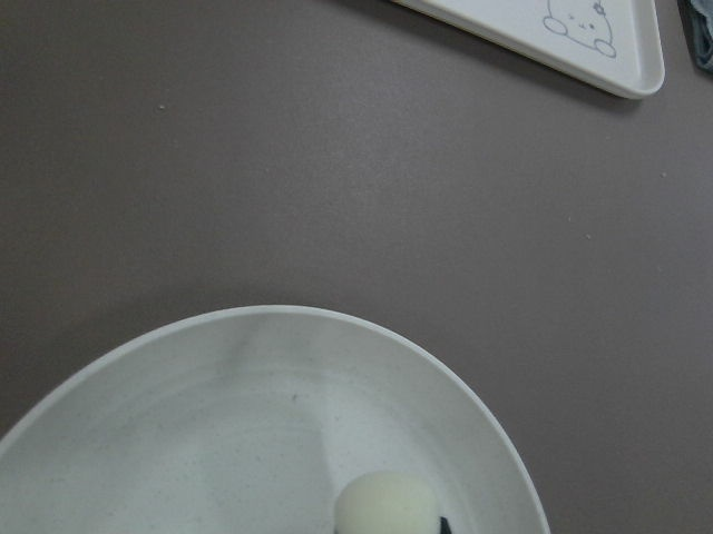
How far off is the spot at pixel [5, 90] from whoever took this picture in centimeters?
Answer:
About 19.4 centimeters
Relative to the camera, is the spot at pixel [689, 411] nearer than the spot at pixel [547, 492]? (yes/no)
Answer:
No
I'd like the distance from the camera to the spot at pixel [328, 158]. (Unit: centimeters)
Answer:
About 23.8 centimeters
I need to know: is the spot at pixel [411, 175] over 10 centimeters from the camera? (yes/no)
Answer:
Yes
hey which is further back, the spot at pixel [418, 339] or the spot at pixel [468, 131]
Answer:
The spot at pixel [468, 131]
what's the real distance the spot at pixel [468, 131] to the spot at pixel [689, 411]
(Unit: centimeters)
Answer:
About 18.9 centimeters
